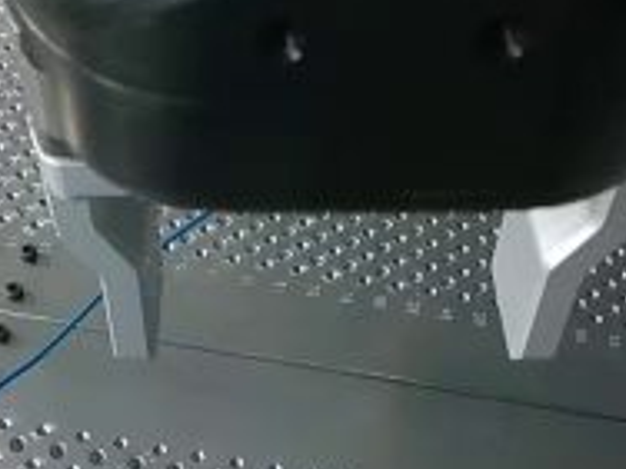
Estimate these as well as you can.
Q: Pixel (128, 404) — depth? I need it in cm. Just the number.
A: 51.9
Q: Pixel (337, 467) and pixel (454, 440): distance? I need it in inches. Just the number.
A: 2.7
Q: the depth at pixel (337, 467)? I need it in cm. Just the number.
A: 51.4
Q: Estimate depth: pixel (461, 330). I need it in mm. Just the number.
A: 591
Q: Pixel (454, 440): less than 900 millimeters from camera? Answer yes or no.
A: Yes.
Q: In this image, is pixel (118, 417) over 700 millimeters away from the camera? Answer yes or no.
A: No.
